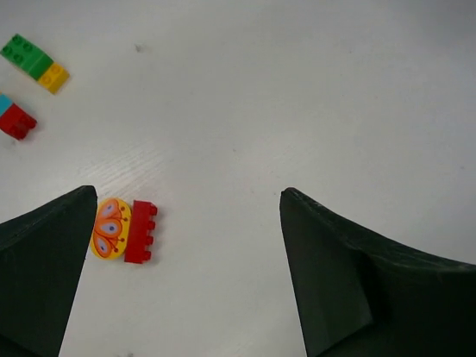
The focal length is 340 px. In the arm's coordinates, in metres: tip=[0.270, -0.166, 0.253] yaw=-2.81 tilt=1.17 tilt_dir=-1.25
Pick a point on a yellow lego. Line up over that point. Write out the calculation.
Yellow lego: at (55, 76)
Spot straight below the gripper: (184, 230)
Gap right in the picture ~ -0.156 m
Gap up in the picture ~ 0.175 m
Picture right, in the arm's axes = (cos(yaw), sin(yaw)) = (cos(-2.81), sin(-2.81)) = (-0.946, -0.326)
Picture up, in the arm's axes = (-sin(yaw), cos(yaw)) = (0.326, -0.946)
Move = gap right * picture right + gap up * picture up = -0.156 * (-0.946, -0.326) + 0.175 * (0.326, -0.946) = (0.205, -0.115) m
Goal = tip + move = (0.270, -0.166) + (0.205, -0.115) = (0.475, -0.281) m
Distance to move = sqrt(0.205**2 + (-0.115)**2) = 0.235 m
Lined up already (within 0.02 m)? 0.235 >= 0.02, so no
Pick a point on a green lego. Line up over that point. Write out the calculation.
Green lego: at (22, 54)
Spot straight below the gripper: (184, 230)
Gap right in the picture ~ -0.189 m
Gap up in the picture ~ 0.191 m
Picture right, in the arm's axes = (cos(yaw), sin(yaw)) = (cos(-2.81), sin(-2.81)) = (-0.946, -0.326)
Picture up, in the arm's axes = (-sin(yaw), cos(yaw)) = (0.326, -0.946)
Move = gap right * picture right + gap up * picture up = -0.189 * (-0.946, -0.326) + 0.191 * (0.326, -0.946) = (0.241, -0.119) m
Goal = tip + move = (0.270, -0.166) + (0.241, -0.119) = (0.511, -0.285) m
Distance to move = sqrt(0.241**2 + (-0.119)**2) = 0.269 m
Lined up already (within 0.02 m)? 0.269 >= 0.02, so no
